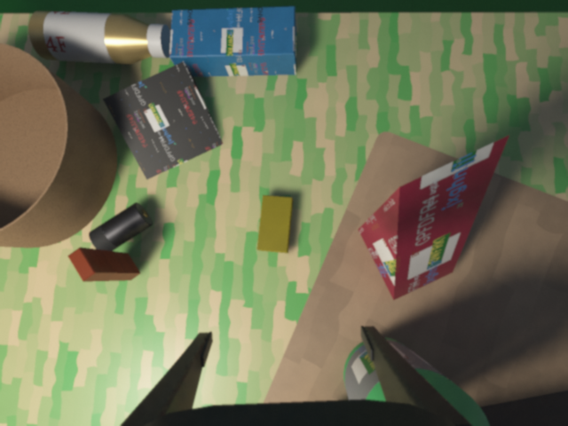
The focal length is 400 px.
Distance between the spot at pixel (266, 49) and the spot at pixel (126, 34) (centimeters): 13.2
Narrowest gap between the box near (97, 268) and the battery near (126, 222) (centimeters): 0.7
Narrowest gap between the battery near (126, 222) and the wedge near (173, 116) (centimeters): 2.7
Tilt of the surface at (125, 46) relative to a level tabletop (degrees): 52
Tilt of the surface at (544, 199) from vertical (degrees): 90
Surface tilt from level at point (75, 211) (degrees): 89
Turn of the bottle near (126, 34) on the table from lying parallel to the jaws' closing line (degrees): 7
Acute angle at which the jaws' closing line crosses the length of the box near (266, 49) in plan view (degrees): 3
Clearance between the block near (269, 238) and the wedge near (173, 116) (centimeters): 6.8
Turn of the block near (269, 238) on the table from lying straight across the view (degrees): 84
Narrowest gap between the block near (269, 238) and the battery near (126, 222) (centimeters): 10.1
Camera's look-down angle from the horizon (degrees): 80
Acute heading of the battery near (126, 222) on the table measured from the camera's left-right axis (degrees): 33
